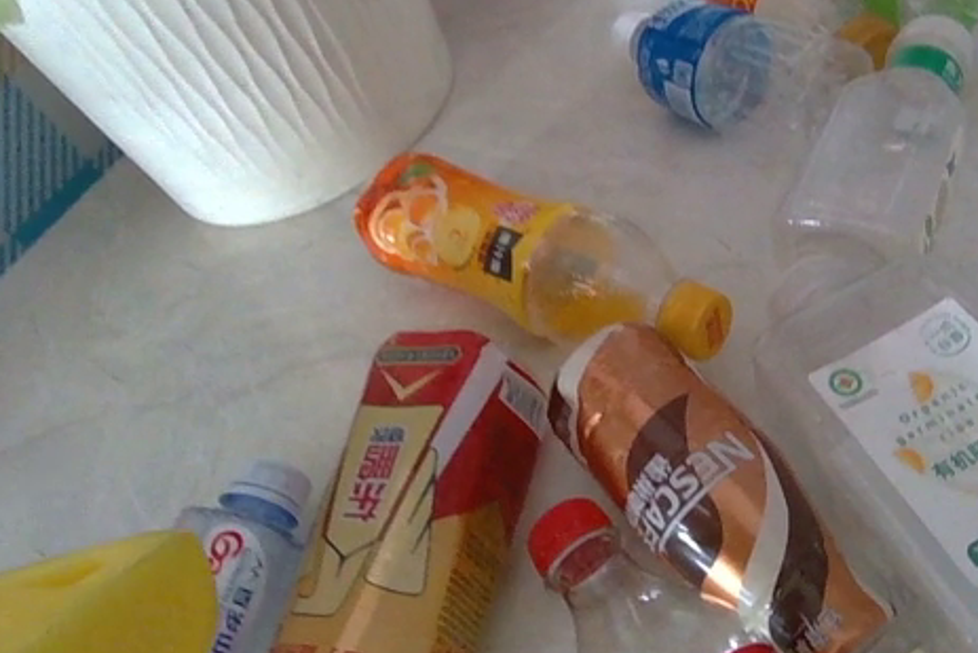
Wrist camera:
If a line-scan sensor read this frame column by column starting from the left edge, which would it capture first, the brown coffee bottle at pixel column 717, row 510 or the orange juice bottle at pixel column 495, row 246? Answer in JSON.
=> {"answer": "the orange juice bottle"}
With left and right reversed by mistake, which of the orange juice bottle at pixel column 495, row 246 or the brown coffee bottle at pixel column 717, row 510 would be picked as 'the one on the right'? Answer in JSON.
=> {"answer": "the orange juice bottle"}
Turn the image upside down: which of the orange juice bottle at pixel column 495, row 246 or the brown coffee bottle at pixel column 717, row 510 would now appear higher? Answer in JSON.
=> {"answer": "the brown coffee bottle"}
